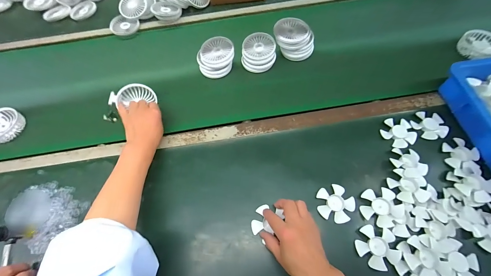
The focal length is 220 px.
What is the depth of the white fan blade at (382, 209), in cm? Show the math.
Edges: (359, 207), (404, 207)
Physical size ~ 8.5 cm
Size in the image = 404 - 359 = 45 px
Depth = focal length * physical size / size in the image = 220 * 8.5 / 45 = 41.6 cm
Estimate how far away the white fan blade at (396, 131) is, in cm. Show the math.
Edges: (379, 133), (417, 133)
Physical size ~ 8.3 cm
Size in the image = 417 - 379 = 38 px
Depth = focal length * physical size / size in the image = 220 * 8.3 / 38 = 48.1 cm
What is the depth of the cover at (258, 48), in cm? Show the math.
Edges: (242, 46), (276, 46)
Physical size ~ 9.3 cm
Size in the image = 276 - 242 = 34 px
Depth = focal length * physical size / size in the image = 220 * 9.3 / 34 = 60.2 cm
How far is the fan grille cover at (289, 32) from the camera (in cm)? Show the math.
Edges: (273, 30), (310, 30)
Physical size ~ 9.8 cm
Size in the image = 310 - 273 = 37 px
Depth = focal length * physical size / size in the image = 220 * 9.8 / 37 = 58.3 cm
